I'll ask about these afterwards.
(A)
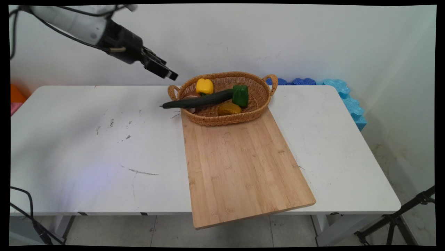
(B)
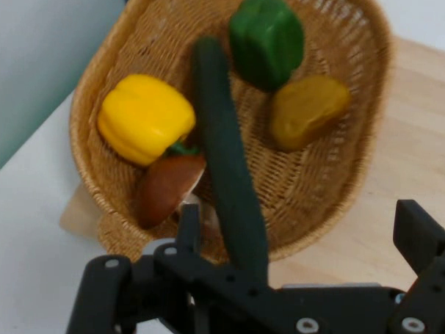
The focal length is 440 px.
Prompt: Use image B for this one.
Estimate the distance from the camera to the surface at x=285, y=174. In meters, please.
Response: 0.448 m

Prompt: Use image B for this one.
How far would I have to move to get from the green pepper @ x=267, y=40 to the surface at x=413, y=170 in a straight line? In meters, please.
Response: 0.206 m

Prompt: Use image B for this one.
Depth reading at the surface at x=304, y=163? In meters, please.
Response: 0.453 m

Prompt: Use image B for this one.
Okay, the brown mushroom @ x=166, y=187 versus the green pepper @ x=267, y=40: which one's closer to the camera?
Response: The brown mushroom

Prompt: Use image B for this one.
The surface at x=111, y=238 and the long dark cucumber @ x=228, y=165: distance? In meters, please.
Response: 0.117 m

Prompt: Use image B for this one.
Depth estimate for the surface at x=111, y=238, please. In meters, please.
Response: 0.306 m

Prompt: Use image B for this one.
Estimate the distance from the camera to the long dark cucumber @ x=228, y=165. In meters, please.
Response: 0.374 m

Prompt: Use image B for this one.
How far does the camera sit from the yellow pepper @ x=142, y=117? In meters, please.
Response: 0.381 m

